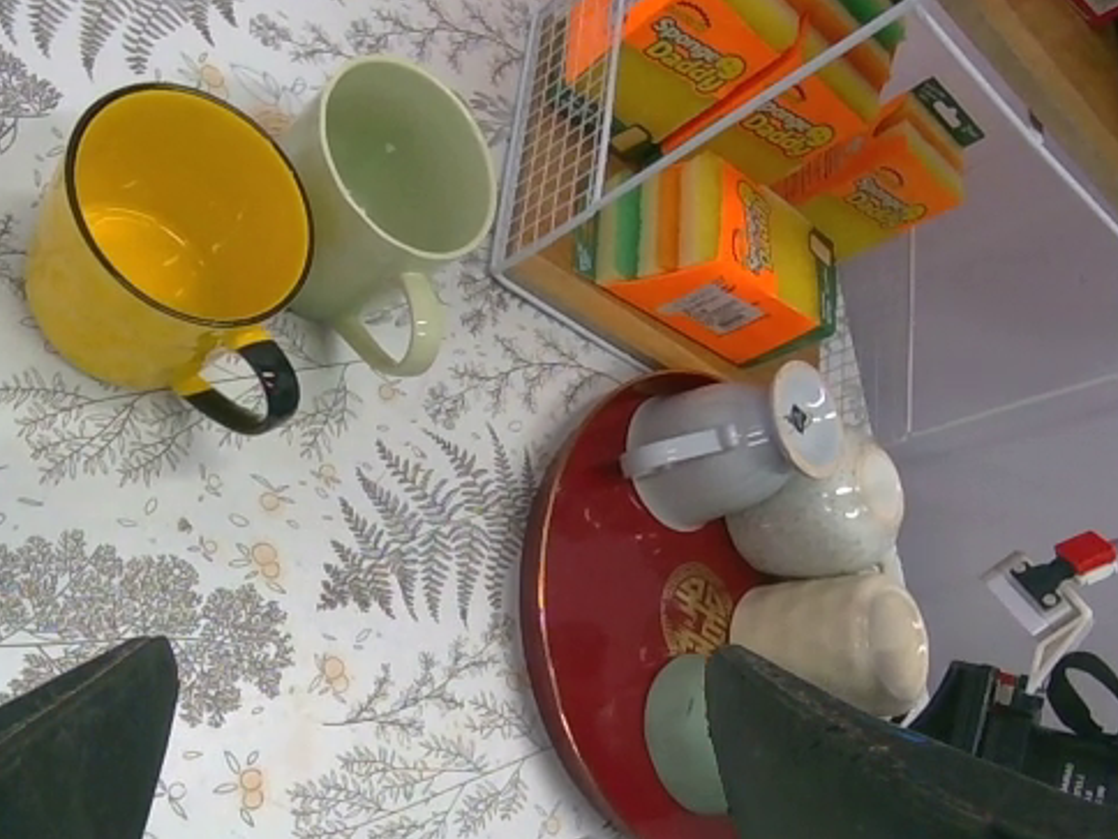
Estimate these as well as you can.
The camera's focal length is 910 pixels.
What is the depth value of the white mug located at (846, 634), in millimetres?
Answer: 507 millimetres
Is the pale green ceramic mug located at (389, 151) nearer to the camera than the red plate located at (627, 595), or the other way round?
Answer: the pale green ceramic mug
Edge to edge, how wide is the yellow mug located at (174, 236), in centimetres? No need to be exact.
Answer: 9 centimetres
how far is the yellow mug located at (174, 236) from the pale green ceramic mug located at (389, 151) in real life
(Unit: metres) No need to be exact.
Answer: 0.10 metres
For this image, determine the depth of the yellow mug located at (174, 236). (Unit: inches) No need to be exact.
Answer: 15 inches
